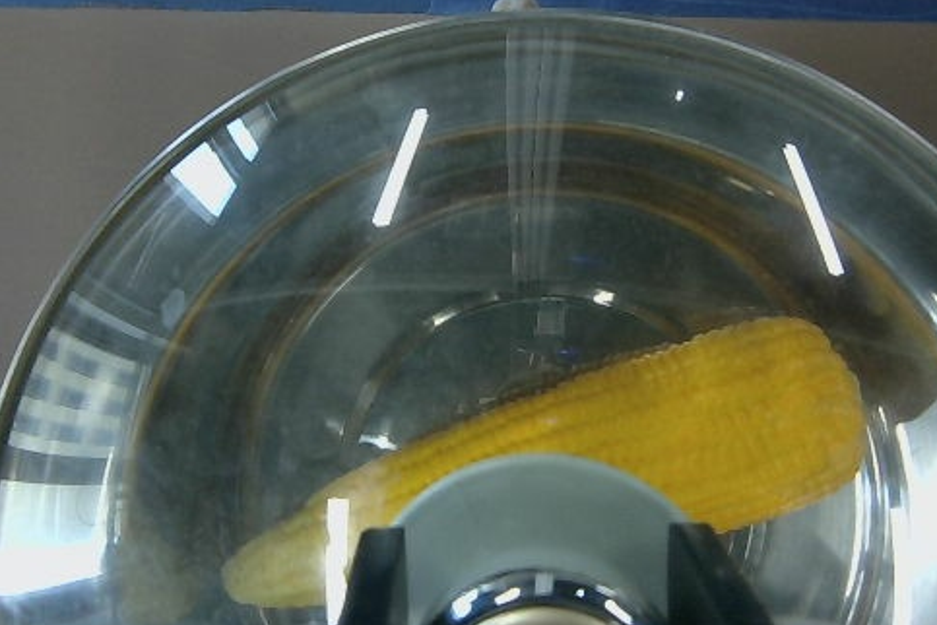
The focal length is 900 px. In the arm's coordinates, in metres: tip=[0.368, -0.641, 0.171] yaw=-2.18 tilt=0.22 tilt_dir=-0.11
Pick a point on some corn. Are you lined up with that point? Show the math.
Corn: pixel (658, 418)
Going straight down, the gripper lands at: (536, 576)
Offset right in the picture ≈ 0.030 m
Offset up in the picture ≈ 0.021 m
Picture right, in the arm's axes = (cos(yaw), sin(yaw)) = (cos(-2.18), sin(-2.18)) = (-0.572, -0.820)
Picture up, in the arm's axes = (-sin(yaw), cos(yaw)) = (0.820, -0.572)
Move = offset right × picture right + offset up × picture up = 0.030 × (-0.572, -0.820) + 0.021 × (0.820, -0.572) = (0.000, -0.037) m
Target = tip + move = (0.368, -0.641) + (0.000, -0.037) = (0.368, -0.678) m
Distance to move = √(0.000² + (-0.037)²) = 0.037 m
Lined up (within 0.02 m)? 0.037 ≥ 0.02, so no
